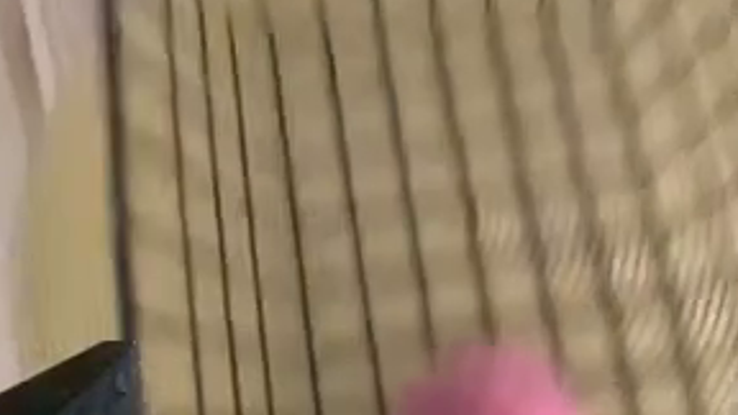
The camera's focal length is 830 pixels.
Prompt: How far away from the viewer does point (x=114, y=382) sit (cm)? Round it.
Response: 10 cm.

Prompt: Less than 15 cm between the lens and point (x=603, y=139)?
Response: No.

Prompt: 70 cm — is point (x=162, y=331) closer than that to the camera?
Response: Yes.

